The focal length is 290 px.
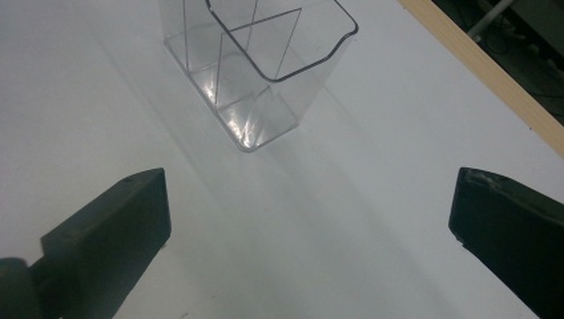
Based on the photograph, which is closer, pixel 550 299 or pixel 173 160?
pixel 550 299

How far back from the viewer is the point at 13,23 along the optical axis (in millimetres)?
215

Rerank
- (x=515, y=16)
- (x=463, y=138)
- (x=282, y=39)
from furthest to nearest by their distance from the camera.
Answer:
(x=515, y=16) > (x=463, y=138) > (x=282, y=39)

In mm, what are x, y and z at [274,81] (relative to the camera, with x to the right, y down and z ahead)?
(-3, -39, 144)

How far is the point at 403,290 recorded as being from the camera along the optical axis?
209 millimetres

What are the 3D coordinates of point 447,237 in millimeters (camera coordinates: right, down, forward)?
(136, 64, 236)

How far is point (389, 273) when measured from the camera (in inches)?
8.31

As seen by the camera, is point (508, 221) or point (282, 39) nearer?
point (508, 221)

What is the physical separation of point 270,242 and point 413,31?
0.30 meters

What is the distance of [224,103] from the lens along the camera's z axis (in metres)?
0.20

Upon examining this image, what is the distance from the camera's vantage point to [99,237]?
0.06 m

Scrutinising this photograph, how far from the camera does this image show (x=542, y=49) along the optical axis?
4.881ft

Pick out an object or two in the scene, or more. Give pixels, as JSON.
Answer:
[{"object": "organizer", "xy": [262, 71]}]

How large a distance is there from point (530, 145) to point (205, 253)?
34.4cm

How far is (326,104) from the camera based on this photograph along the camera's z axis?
10.25 inches

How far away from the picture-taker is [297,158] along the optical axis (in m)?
0.23

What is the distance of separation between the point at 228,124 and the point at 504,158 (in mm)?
275

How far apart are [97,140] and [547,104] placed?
1.94 metres
